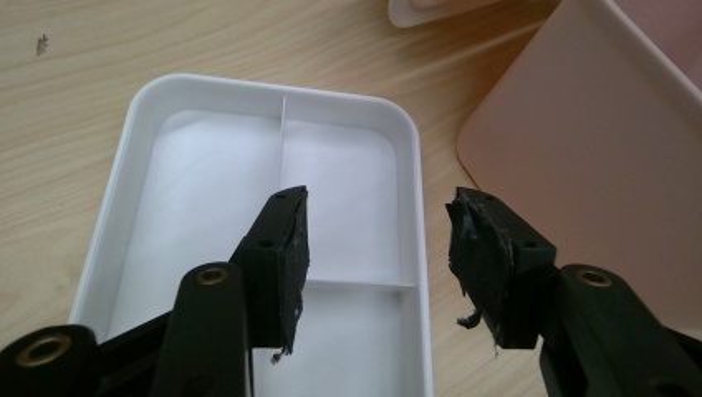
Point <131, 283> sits 18.3 cm from the camera.
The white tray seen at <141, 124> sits 19.7 cm from the camera.
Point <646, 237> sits 14.4 cm from the camera.
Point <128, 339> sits 6.4 cm from the camera.
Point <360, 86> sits 25.2 cm from the camera.
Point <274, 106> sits 22.3 cm from the camera.
